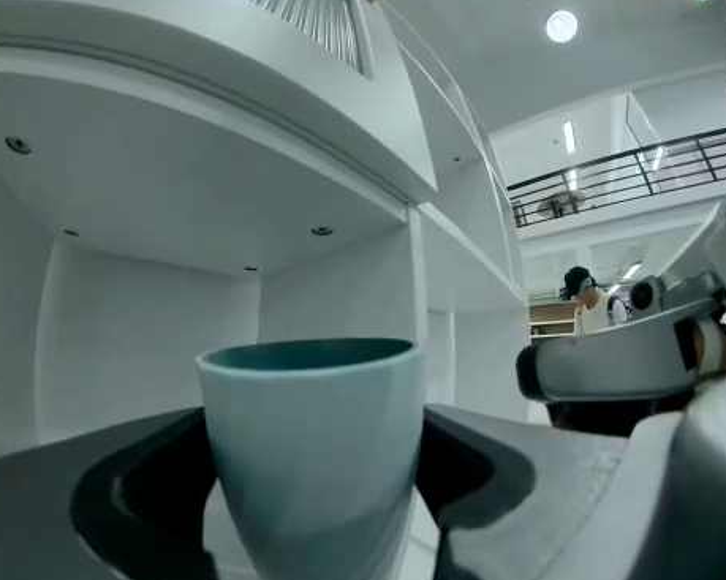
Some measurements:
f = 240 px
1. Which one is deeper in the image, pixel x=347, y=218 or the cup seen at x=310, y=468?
pixel x=347, y=218
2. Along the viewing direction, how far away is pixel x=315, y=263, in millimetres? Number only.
209
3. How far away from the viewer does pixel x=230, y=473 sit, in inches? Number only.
2.5
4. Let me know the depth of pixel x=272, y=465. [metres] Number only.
0.060
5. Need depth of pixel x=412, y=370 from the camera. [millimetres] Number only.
79
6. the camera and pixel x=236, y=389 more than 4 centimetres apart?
Yes.
